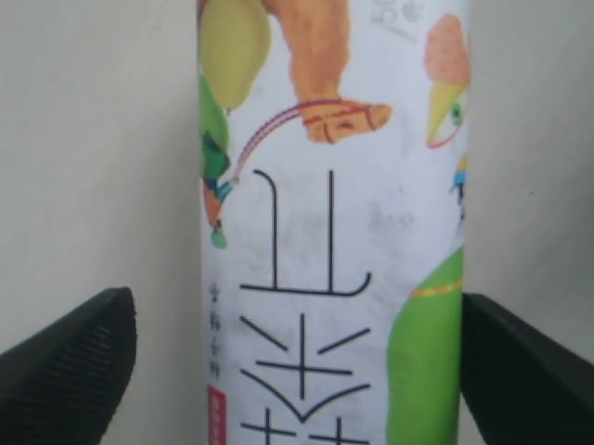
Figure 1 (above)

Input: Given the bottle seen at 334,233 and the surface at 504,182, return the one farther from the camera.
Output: The surface at 504,182.
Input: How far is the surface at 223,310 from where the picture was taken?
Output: 10.0 centimetres.
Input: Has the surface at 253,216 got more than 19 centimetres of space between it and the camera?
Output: No.
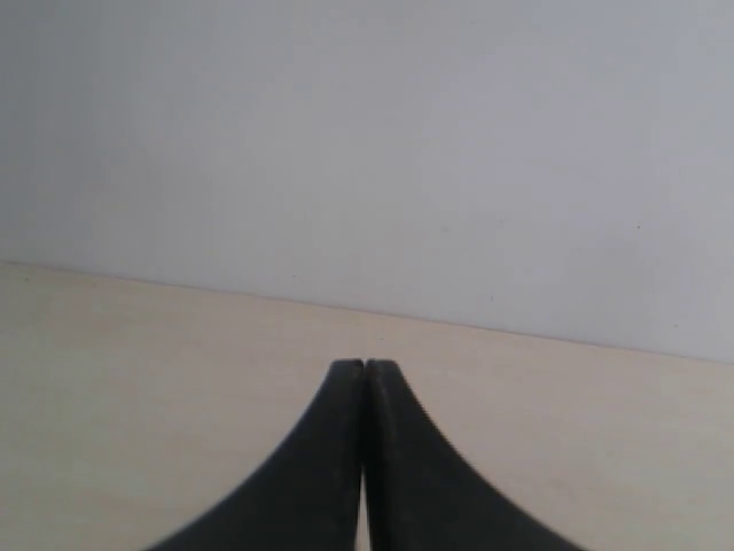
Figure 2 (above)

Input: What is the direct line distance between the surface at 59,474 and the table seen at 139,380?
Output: 12.2 centimetres.
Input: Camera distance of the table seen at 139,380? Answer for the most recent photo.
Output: 51.1 centimetres.
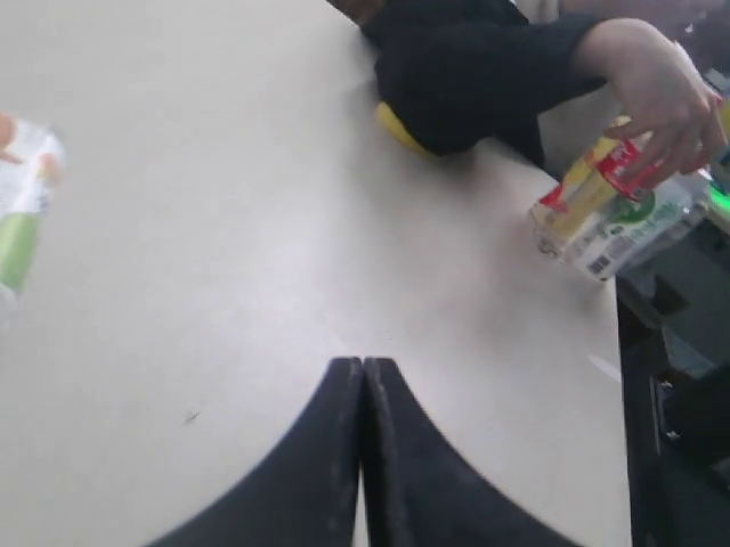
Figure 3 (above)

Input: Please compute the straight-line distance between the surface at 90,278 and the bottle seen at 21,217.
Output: 7.9 centimetres.
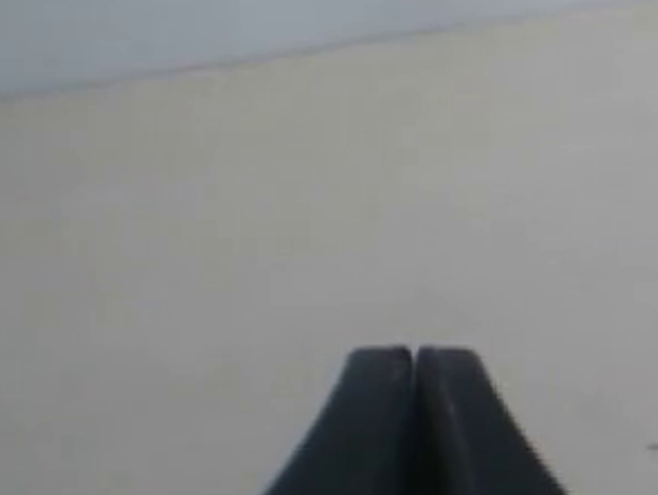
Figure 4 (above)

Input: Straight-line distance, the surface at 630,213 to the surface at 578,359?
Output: 12.5 centimetres.
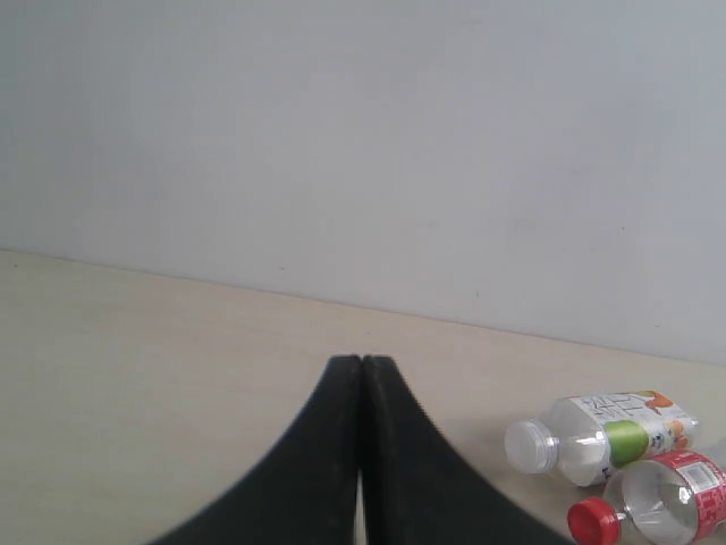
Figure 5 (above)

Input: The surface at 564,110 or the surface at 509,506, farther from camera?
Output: The surface at 564,110.
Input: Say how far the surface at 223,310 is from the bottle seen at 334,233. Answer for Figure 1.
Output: 3.1 centimetres.
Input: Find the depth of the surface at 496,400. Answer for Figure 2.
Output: 57.8 centimetres.
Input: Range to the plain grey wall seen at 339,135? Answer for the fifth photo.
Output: 64.2 centimetres.
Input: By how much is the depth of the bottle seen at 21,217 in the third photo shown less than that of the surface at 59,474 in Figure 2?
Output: 13.1 centimetres.
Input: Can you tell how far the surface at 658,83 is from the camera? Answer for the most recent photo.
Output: 63.4 centimetres.
